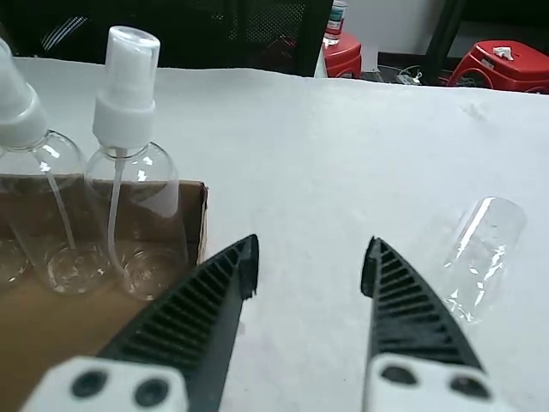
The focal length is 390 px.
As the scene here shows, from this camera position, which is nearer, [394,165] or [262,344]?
[262,344]

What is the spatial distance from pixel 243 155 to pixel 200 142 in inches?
1.59

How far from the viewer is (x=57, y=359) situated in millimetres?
196

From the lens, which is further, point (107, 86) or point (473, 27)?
point (473, 27)

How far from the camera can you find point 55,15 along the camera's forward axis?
48.4 centimetres

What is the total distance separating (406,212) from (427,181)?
4.8 centimetres

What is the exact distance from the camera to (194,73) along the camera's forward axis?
421 millimetres

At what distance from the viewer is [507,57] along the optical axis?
102.1 centimetres

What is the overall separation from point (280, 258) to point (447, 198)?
0.157 meters

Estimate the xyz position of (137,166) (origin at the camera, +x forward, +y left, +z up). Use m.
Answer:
(0.159, 0.059, 0.016)

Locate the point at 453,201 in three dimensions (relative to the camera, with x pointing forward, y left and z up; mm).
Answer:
(320, -141, 4)

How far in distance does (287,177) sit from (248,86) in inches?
5.73

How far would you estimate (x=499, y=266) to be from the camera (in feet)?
0.902

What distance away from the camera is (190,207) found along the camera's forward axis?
9.05 inches

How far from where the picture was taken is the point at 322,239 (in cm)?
27.6

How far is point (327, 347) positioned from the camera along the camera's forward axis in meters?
0.219

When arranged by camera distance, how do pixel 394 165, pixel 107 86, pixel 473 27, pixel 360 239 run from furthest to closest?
pixel 473 27 → pixel 394 165 → pixel 360 239 → pixel 107 86
